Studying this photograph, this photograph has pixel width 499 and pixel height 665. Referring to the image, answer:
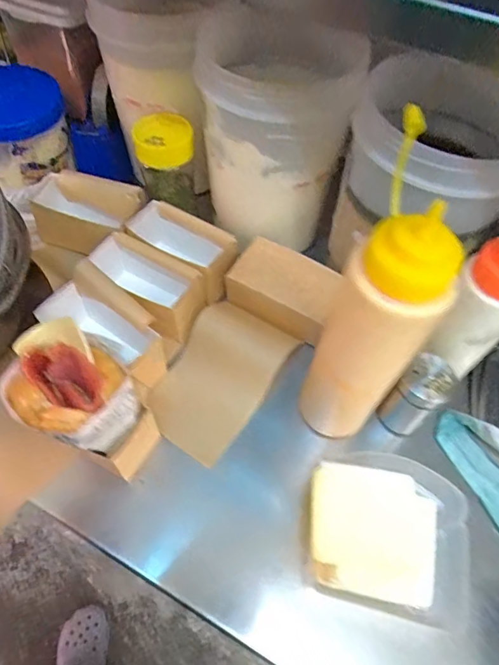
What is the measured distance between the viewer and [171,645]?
3.625 feet

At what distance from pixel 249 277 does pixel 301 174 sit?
11.8 cm

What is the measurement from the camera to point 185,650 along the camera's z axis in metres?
1.102

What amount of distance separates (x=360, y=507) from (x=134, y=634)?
3.284 ft

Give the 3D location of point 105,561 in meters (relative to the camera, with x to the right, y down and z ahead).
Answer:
(-0.361, 0.573, 1.150)

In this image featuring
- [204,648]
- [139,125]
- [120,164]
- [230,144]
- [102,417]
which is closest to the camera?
[102,417]

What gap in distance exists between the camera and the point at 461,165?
0.350 meters

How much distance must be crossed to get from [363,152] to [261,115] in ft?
0.334

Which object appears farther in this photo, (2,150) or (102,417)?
(2,150)

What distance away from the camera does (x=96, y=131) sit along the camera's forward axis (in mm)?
582

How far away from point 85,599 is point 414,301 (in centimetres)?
118.3

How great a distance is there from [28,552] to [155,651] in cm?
39.7

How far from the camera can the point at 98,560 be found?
1.150m

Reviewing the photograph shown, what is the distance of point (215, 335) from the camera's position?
503 mm

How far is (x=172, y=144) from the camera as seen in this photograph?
488mm

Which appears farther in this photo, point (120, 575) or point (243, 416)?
point (120, 575)

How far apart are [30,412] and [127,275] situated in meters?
0.236

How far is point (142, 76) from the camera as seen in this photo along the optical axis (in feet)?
1.735

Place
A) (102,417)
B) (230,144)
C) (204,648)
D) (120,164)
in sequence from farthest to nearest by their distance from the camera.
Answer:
(204,648) → (120,164) → (230,144) → (102,417)

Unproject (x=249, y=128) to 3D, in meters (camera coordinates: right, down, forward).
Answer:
(0.000, -0.182, 0.412)

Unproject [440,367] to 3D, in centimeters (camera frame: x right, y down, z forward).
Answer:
(16.7, 3.0, 40.3)

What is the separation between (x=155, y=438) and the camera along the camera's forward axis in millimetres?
425

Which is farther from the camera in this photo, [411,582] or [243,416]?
[243,416]
